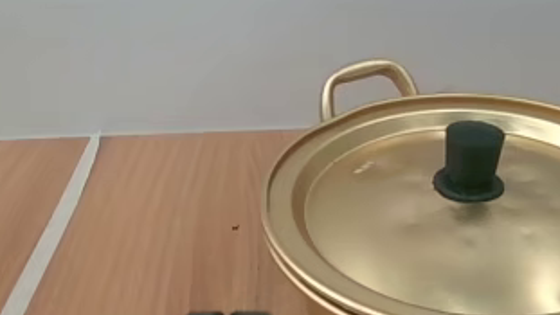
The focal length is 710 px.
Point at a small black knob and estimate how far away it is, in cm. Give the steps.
Pixel: (470, 161)
Edges: (467, 202), (470, 121)
Size in the image = √((470 − 467)² + (202 − 121)²) = 81 px
True size ≈ 3.1 cm
Depth = focal length × true size ÷ size in the image = 710 × 3.1 ÷ 81 = 27.2 cm
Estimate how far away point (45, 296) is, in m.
0.353
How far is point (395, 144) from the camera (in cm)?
32.5
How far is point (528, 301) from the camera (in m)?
0.230
